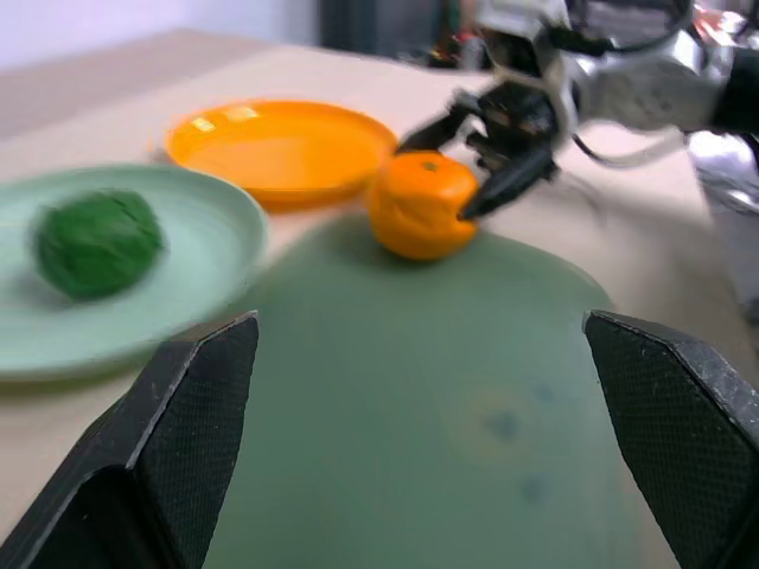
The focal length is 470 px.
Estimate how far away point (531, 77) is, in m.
0.307
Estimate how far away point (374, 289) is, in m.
0.276
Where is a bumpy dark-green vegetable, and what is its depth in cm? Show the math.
Location: (99, 242)
Edge pixels: (80, 198), (115, 293)
Apparent span = sqrt((115 - 80)^2 + (293 - 198)^2) = 101 px
Actual span: about 5.1 cm
Depth = focal length * actual span / apparent span = 470 * 5.1 / 101 = 23.7 cm
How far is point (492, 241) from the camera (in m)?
0.325
